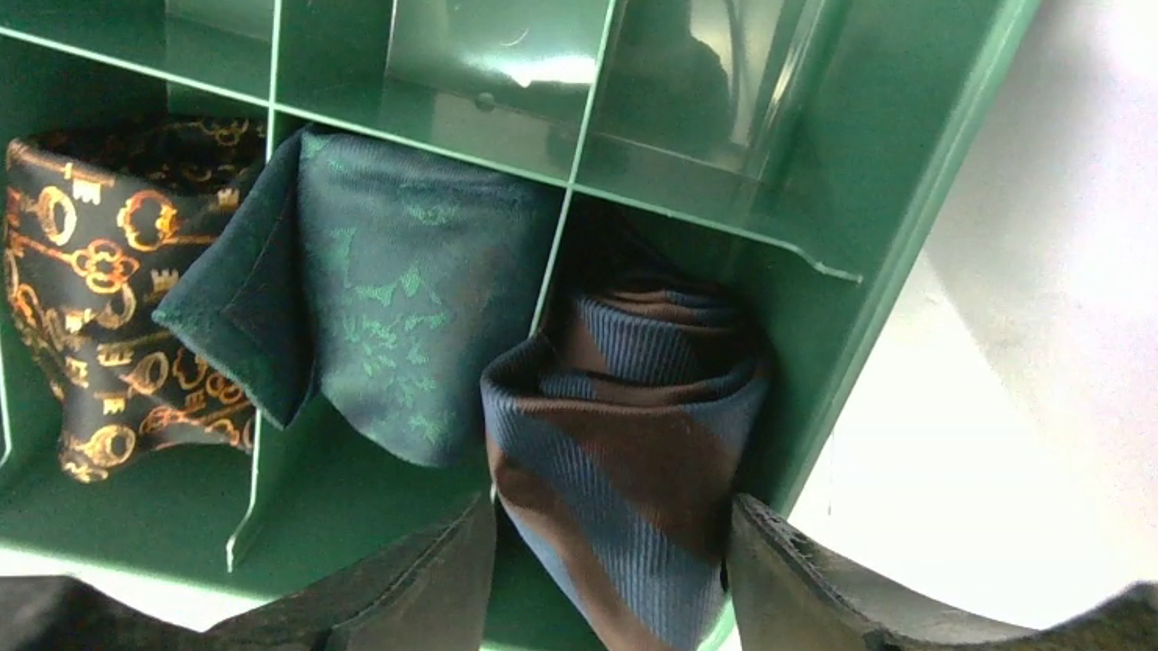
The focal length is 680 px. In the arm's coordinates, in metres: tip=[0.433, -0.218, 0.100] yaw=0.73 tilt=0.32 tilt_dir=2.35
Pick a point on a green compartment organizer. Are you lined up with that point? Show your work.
Green compartment organizer: pixel (747, 96)
Spot straight below the gripper: (608, 510)
Gap right in the picture ≈ 0.038 m
Gap up in the picture ≈ 0.079 m
Picture right, in the arm's axes = (cos(yaw), sin(yaw)) = (cos(0.73), sin(0.73)) = (0.745, 0.667)
Picture up, in the arm's axes = (-sin(yaw), cos(yaw)) = (-0.667, 0.745)
Move = gap right × picture right + gap up × picture up = 0.038 × (0.745, 0.667) + 0.079 × (-0.667, 0.745) = (-0.024, 0.084) m
New position = tip + move = (0.433, -0.218) + (-0.024, 0.084) = (0.409, -0.134) m
Distance to move = √((-0.024)² + 0.084²) = 0.087 m
Lined up (within 0.02 m)? 0.087 ≥ 0.02, so no
